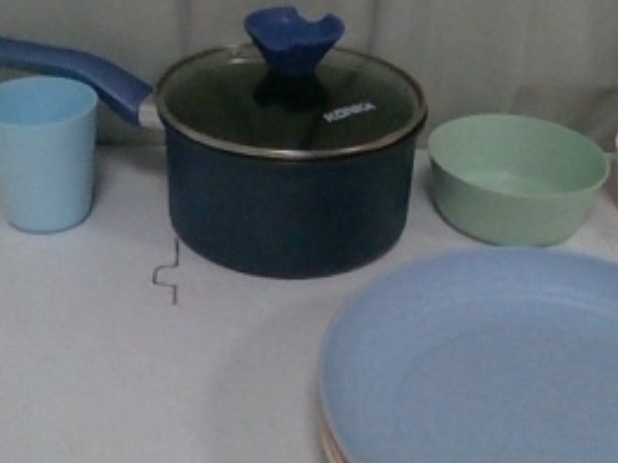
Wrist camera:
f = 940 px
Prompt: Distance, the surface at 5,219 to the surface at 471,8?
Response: 34.6 centimetres

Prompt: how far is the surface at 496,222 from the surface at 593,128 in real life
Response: 16.9 centimetres

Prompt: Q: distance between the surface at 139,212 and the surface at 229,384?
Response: 18.5 centimetres

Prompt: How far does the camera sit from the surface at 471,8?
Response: 64.9 centimetres

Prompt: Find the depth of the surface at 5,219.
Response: 61.0 centimetres

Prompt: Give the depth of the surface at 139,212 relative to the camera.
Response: 62.8 centimetres

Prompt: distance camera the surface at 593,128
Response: 72.5 centimetres

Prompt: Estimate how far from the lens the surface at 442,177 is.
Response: 62.5 centimetres

